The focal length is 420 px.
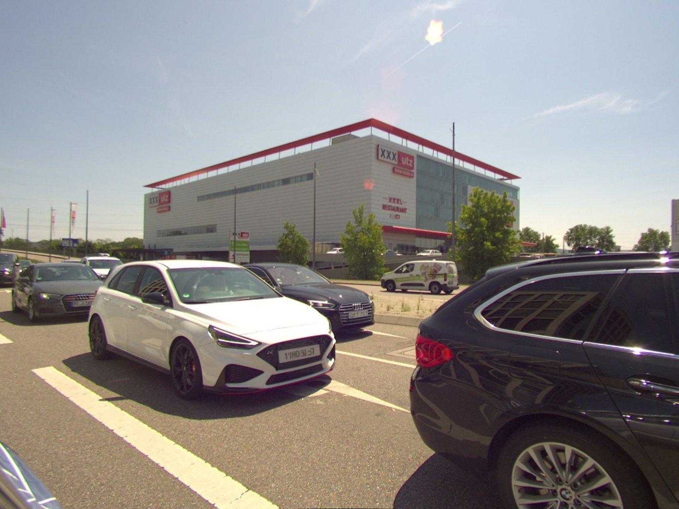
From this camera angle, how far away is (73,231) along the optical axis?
245 feet

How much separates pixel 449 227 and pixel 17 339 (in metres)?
31.9

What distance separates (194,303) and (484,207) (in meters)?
33.1

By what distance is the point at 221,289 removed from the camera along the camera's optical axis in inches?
245

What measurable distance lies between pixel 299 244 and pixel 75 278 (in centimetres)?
3899

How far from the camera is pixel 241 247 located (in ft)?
186

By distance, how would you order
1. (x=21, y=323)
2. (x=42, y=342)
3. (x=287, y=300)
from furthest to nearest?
(x=21, y=323) → (x=42, y=342) → (x=287, y=300)

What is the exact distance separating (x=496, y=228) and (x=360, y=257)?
13.7m

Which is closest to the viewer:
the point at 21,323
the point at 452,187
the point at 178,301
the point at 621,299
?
the point at 621,299

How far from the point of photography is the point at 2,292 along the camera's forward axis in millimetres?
20974

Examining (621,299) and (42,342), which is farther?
(42,342)

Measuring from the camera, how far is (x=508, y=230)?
32.2 m

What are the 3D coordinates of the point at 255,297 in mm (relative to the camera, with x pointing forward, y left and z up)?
(5203, 1020, -517)

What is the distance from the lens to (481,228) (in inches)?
1264

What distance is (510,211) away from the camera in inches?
1282

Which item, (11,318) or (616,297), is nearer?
(616,297)

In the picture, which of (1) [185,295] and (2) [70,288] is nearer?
(1) [185,295]

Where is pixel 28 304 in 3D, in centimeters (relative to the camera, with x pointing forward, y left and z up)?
(1040, 750, -118)

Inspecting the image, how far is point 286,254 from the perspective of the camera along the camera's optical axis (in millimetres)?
51148

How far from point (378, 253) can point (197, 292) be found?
35.3 m

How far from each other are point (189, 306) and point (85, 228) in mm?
67233

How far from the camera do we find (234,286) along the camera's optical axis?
665 centimetres

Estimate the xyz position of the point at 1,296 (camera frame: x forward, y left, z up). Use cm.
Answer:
(1843, 1445, -175)
